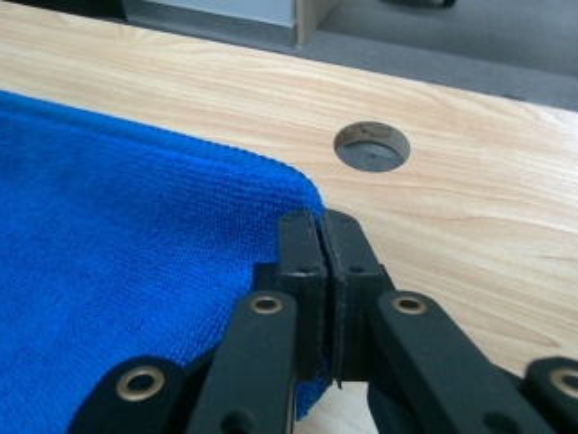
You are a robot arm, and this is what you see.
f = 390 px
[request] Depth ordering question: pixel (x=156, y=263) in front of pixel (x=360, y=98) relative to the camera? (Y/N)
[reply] Y.
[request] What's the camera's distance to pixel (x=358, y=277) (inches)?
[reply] 2.9 inches.
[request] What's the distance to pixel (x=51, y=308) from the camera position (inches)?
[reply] 5.4 inches.
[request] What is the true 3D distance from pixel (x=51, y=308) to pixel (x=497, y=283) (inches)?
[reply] 7.8 inches.
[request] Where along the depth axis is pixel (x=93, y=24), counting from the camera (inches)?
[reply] 15.2 inches.
